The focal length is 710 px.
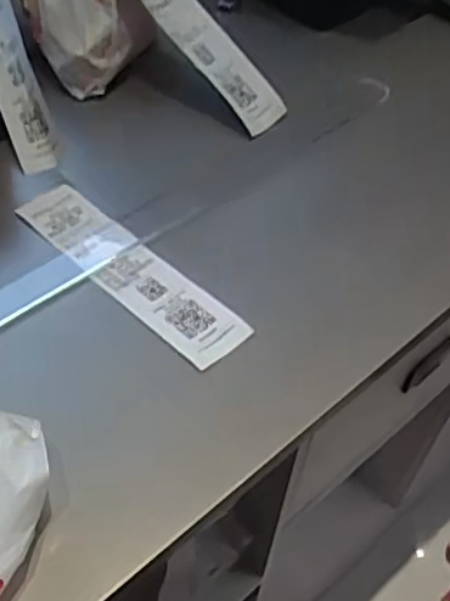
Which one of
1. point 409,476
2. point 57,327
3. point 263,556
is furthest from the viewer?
point 409,476

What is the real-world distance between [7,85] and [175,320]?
287 mm

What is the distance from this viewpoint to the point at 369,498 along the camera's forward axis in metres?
1.204

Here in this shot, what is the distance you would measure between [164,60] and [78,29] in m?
0.088

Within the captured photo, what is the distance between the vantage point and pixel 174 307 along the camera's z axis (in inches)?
21.77

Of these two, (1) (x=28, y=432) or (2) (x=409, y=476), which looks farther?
(2) (x=409, y=476)

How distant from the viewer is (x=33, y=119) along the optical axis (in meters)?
0.664

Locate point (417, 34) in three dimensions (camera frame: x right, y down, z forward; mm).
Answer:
(198, -269, 823)

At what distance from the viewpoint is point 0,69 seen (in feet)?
2.185

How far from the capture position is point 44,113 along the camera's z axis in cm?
66.4

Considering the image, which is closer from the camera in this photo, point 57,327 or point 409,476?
point 57,327

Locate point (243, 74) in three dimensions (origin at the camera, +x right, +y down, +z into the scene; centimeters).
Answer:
(1.5, -20.4, 71.0)

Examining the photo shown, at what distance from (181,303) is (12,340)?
132 mm

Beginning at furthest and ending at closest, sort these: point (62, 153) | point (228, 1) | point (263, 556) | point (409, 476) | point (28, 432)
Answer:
point (409, 476)
point (228, 1)
point (263, 556)
point (62, 153)
point (28, 432)

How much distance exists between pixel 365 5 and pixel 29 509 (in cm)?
66.5

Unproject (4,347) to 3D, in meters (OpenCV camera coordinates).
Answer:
(-0.166, 0.035, 0.522)

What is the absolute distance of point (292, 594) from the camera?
47.76 inches

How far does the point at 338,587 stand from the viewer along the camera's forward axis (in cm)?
129.1

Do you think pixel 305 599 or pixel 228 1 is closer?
pixel 228 1

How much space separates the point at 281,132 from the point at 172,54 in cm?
12.7

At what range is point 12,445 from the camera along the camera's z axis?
1.358 ft

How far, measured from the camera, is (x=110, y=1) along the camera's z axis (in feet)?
2.318

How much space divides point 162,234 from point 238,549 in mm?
339
